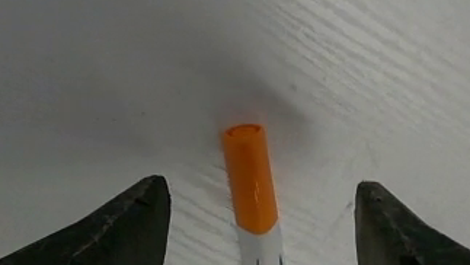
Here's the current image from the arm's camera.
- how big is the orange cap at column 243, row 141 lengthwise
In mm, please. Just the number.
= 32
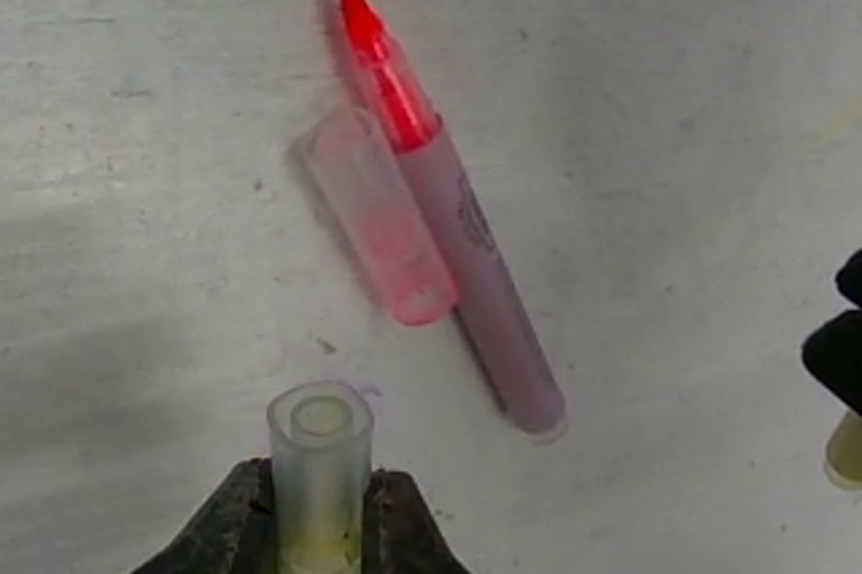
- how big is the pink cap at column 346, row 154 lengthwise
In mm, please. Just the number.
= 39
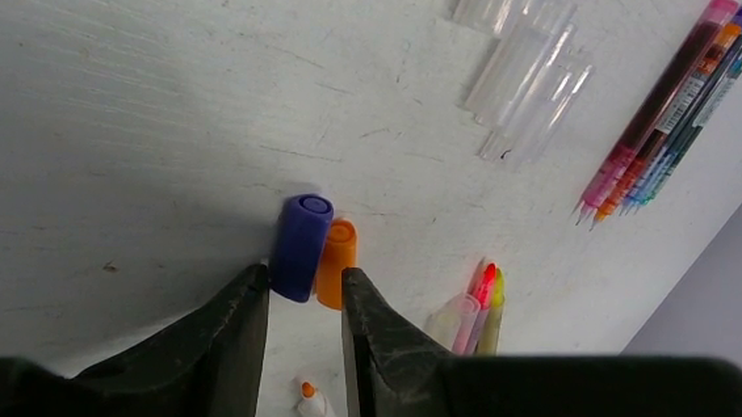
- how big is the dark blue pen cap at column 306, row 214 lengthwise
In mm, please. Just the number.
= 32
